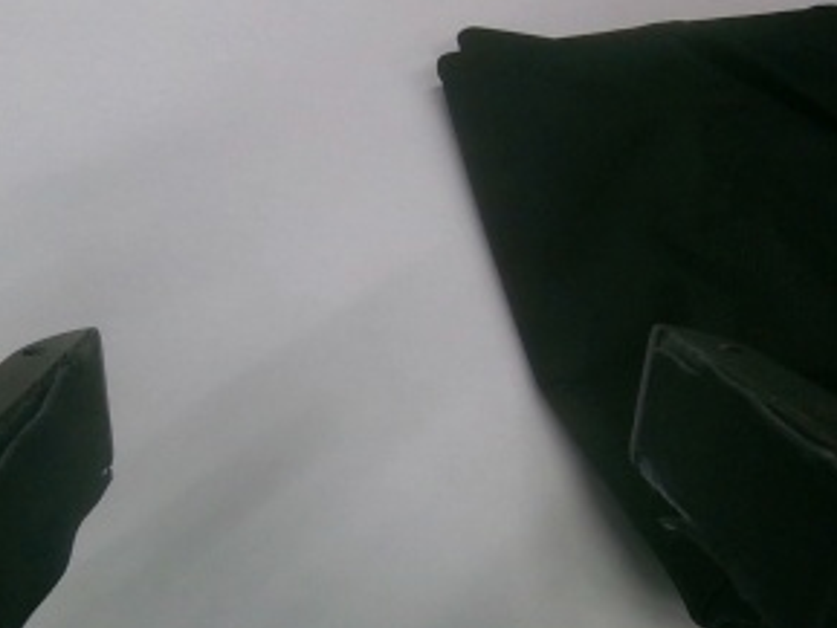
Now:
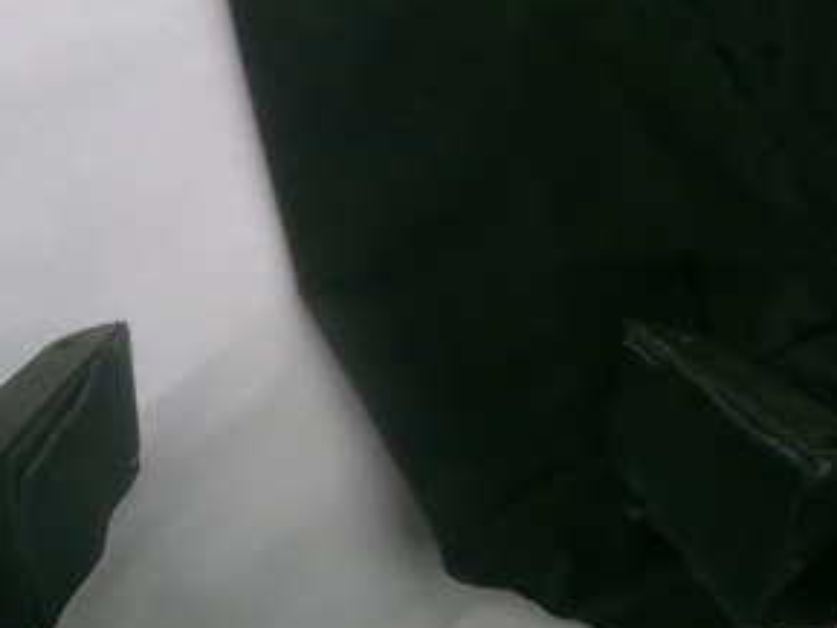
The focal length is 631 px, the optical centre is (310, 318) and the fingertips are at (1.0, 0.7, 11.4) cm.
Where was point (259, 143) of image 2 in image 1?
[494, 270]
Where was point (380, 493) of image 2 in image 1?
[623, 556]
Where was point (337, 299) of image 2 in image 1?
[577, 396]
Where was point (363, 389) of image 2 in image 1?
[611, 476]
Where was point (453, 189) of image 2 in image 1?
[647, 306]
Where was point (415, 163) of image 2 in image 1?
[615, 284]
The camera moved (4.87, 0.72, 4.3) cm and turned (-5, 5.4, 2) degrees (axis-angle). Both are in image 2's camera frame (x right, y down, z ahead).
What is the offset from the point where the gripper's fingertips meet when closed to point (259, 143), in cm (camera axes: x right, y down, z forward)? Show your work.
Match in image 1: (494, 270)
Lens distortion: small
With the camera's turn undone = (494, 270) rotated by (5, -5.4, -2) degrees = (430, 210)
Disparity in x = 430 − 259 = 171 px
Pixels from centre = 430 − 310 = 120 px
Depth = (focal length × move right − pixels from centre × move ahead) / disparity = (631 × 4.87 − 120 × 4.3) / 171 = (3072.97 − 516) / 171 = 2556.97 / 171 = 15.0 cm
Right of the camera = (x − centre x) × depth / focal length = (259 − 310) × 15.0 / 631 = -1.2 cm
Down from the camera = (y − centre y) × depth / focal length = (143 − 318) × 15.0 / 631 = -4.2 cm
Offset = (right, down, depth) − fingertips = (-1.2, -4.2, 15.0) − (1.0, 0.7, 11.4) = (-2.2, -4.9, 3.6) cm
Would closing now pinch that exact spot? no
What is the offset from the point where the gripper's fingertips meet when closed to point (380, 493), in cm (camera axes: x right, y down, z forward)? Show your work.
Match in image 1: (623, 556)
Lens distortion: small
With the camera's turn undone = (623, 556) rotated by (5, -5.4, -2) degrees = (551, 478)
Disparity in x = 551 − 380 = 171 px
Pixels from centre = 551 − 310 = 241 px
Depth = (focal length × move right − pixels from centre × move ahead) / disparity = (631 × 4.87 − 241 × 4.3) / 171 = (3072.97 − 1036.3) / 171 = 2036.67 / 171 = 11.9 cm
Right of the camera = (x − centre x) × depth / focal length = (380 − 310) × 11.9 / 631 = 1.3 cm
Down from the camera = (y − centre y) × depth / focal length = (493 − 318) × 11.9 / 631 = 3.3 cm
Offset = (right, down, depth) − fingertips = (1.3, 3.3, 11.9) − (1.0, 0.7, 11.4) = (0.3, 2.6, 0.5) cm
Would closing now pinch that exact spot? no
